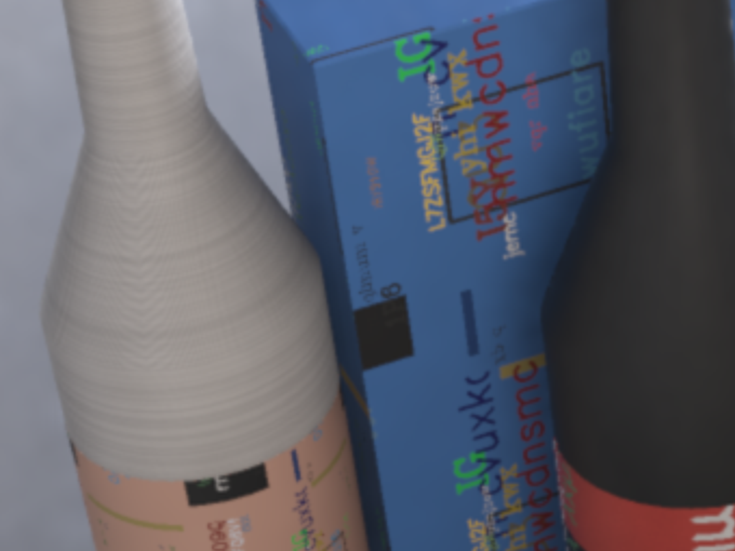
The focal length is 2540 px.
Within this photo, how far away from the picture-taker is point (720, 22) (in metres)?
0.59

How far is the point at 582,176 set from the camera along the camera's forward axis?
671mm

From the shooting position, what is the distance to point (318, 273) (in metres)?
0.68

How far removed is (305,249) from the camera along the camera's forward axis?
674 mm

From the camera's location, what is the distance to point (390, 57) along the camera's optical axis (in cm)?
63.3

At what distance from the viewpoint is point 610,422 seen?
2.056 ft

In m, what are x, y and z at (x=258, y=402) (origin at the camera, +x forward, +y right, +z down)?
(0.661, -0.028, 0.033)

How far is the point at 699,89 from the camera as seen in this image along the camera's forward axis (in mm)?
592

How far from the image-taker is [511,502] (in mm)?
718

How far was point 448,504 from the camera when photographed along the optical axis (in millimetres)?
711
